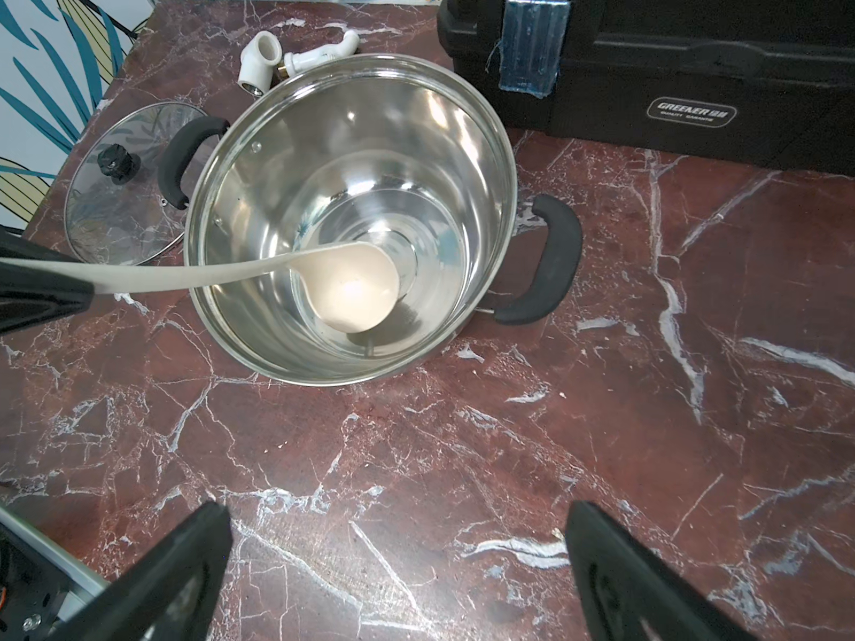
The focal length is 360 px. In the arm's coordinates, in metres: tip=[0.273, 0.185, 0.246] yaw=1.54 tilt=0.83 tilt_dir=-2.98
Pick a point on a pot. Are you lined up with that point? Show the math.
Pot: at (372, 152)
Where the gripper would land if lowered straight down: (449, 476)
Error right in the image ≈ -0.061 m
Error up in the image ≈ 0.277 m
Image right, in the arm's axes = (cos(yaw), sin(yaw)) = (cos(1.54), sin(1.54)) = (0.031, 1.000)
Image up, in the arm's axes = (-sin(yaw), cos(yaw)) = (-1.000, 0.031)
Move = error right × image right + error up × image up = -0.061 × (0.031, 1.000) + 0.277 × (-1.000, 0.031) = (-0.279, -0.052) m
Target = tip + move = (0.273, 0.185) + (-0.279, -0.052) = (-0.006, 0.133) m
Distance to move = √((-0.279)² + (-0.052)²) = 0.284 m
Lined up (within 0.02 m)? 0.284 ≥ 0.02, so no
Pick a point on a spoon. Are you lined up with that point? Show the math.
Spoon: at (347, 272)
Where the gripper would land if lowered straight down: (449, 476)
Error right in the image ≈ -0.077 m
Error up in the image ≈ 0.154 m
Image right, in the arm's axes = (cos(yaw), sin(yaw)) = (cos(1.54), sin(1.54)) = (0.031, 1.000)
Image up, in the arm's axes = (-sin(yaw), cos(yaw)) = (-1.000, 0.031)
Move = error right × image right + error up × image up = -0.077 × (0.031, 1.000) + 0.154 × (-1.000, 0.031) = (-0.156, -0.072) m
Target = tip + move = (0.273, 0.185) + (-0.156, -0.072) = (0.117, 0.113) m
Distance to move = √((-0.156)² + (-0.072)²) = 0.172 m
Lined up (within 0.02 m)? 0.172 ≥ 0.02, so no
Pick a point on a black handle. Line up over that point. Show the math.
Black handle: at (543, 297)
Where the gripper would land if lowered straight down: (449, 476)
Error right in the image ≈ 0.067 m
Error up in the image ≈ 0.098 m
Image right, in the arm's axes = (cos(yaw), sin(yaw)) = (cos(1.54), sin(1.54)) = (0.031, 1.000)
Image up, in the arm's axes = (-sin(yaw), cos(yaw)) = (-1.000, 0.031)
Move = error right × image right + error up × image up = 0.067 × (0.031, 1.000) + 0.098 × (-1.000, 0.031) = (-0.096, 0.070) m
Target = tip + move = (0.273, 0.185) + (-0.096, 0.070) = (0.177, 0.255) m
Distance to move = √((-0.096)² + 0.070²) = 0.119 m
Lined up already (within 0.02 m)? 0.119 ≥ 0.02, so no
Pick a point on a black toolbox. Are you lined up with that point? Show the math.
Black toolbox: at (760, 81)
Where the gripper would land if lowered straight down: (449, 476)
Error right in the image ≈ 0.232 m
Error up in the image ≈ 0.245 m
Image right, in the arm's axes = (cos(yaw), sin(yaw)) = (cos(1.54), sin(1.54)) = (0.031, 1.000)
Image up, in the arm's axes = (-sin(yaw), cos(yaw)) = (-1.000, 0.031)
Move = error right × image right + error up × image up = 0.232 × (0.031, 1.000) + 0.245 × (-1.000, 0.031) = (-0.238, 0.240) m
Target = tip + move = (0.273, 0.185) + (-0.238, 0.240) = (0.035, 0.425) m
Distance to move = √((-0.238)² + 0.240²) = 0.338 m
Lined up (within 0.02 m)? 0.338 ≥ 0.02, so no
